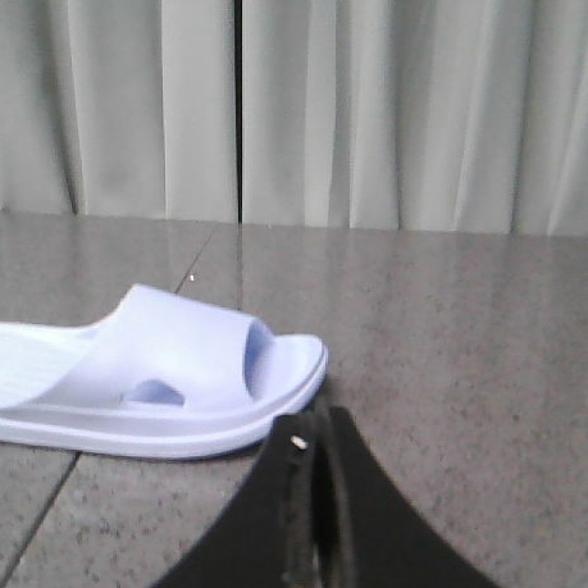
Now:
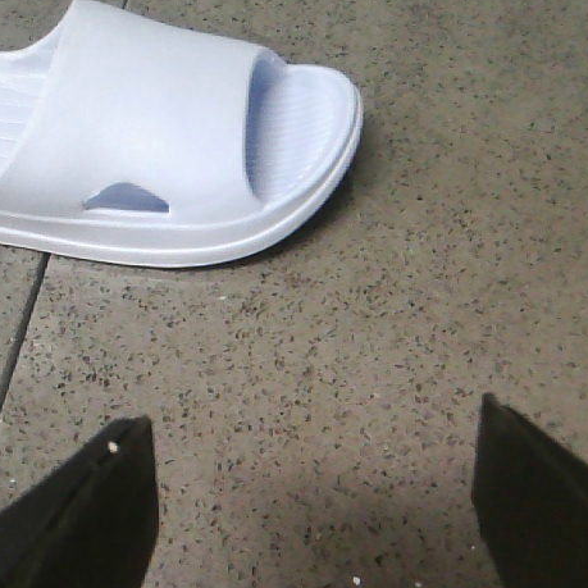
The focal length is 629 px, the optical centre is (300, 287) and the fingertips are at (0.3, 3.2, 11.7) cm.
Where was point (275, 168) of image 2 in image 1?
[265, 384]
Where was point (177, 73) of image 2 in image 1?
[200, 323]
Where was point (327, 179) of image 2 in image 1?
[302, 390]
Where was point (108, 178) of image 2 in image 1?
[143, 375]
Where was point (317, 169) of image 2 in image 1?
[295, 383]
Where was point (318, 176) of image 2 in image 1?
[296, 386]
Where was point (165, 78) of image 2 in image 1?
[192, 324]
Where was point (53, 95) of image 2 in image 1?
[109, 332]
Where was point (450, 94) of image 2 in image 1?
[394, 367]
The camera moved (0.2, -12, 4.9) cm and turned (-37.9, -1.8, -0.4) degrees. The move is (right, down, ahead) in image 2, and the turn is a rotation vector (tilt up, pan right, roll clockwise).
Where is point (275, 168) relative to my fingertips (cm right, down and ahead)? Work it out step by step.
In image 1: (265, 384)
Lens distortion: small
With the camera's turn undone = (265, 384) rotated by (37.9, 1.8, 0.4) degrees = (283, -64)
Disparity in y = -64 - 168 = -232 px
Pixels from centre = -64 - 287 = -351 px
Depth = (focal length · move down - pixels from centre · move ahead) / disparity = (629 · (-12) - (-351) · 4.9) / (-232) = (-7548 - (-1719.9)) / (-232) = -5828.1 / (-232) = 25.1 cm
Right of the camera = (x - centre x) · depth / focal length = (275 - 300) · 25.1 / 629 = -1.0 cm
Down from the camera = (y - centre y) · depth / focal length = (168 - 287) · 25.1 / 629 = -4.7 cm
Offset = (right, down, depth) - fingertips = (-1.0, -4.7, 25.1) - (0.3, 3.2, 11.7) = (-1.3, -7.9, 13.4) cm
Between the fingers? no
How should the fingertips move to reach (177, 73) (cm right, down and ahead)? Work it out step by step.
In image 1: (200, 323)
Lens distortion: small
With the camera's turn undone = (200, 323) rotated by (37.9, 1.8, 0.4) degrees = (203, -147)
Disparity in y = -147 - 73 = -220 px
Pixels from centre = -147 - 287 = -434 px
Depth = (focal length · move down - pixels from centre · move ahead) / disparity = (629 · (-12) - (-434) · 4.9) / (-220) = (-7548 - (-2126.6)) / (-220) = -5421.4 / (-220) = 24.6 cm
Right of the camera = (x - centre x) · depth / focal length = (177 - 300) · 24.6 / 629 = -4.8 cm
Down from the camera = (y - centre y) · depth / focal length = (73 - 287) · 24.6 / 629 = -8.4 cm
Offset = (right, down, depth) - fingertips = (-4.8, -8.4, 24.6) - (0.3, 3.2, 11.7) = (-5.1, -11.6, 12.9) cm
Between the fingers? no
